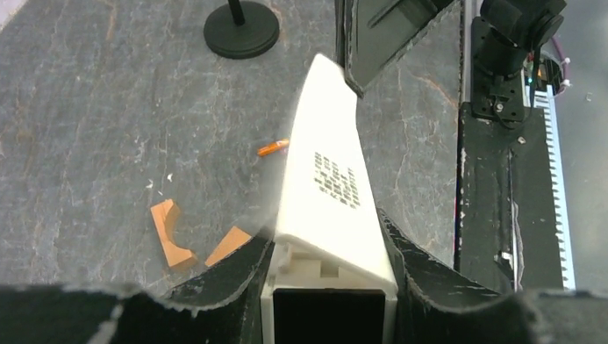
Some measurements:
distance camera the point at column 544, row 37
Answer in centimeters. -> approximately 42.4 centimeters
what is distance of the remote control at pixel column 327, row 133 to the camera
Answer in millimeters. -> approximately 146 millimeters
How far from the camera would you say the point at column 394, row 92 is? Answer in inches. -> approximately 20.8 inches
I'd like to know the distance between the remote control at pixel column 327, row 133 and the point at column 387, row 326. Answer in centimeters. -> approximately 8.0 centimeters
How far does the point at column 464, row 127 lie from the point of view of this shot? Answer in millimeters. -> approximately 493 millimeters
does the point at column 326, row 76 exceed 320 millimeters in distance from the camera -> no
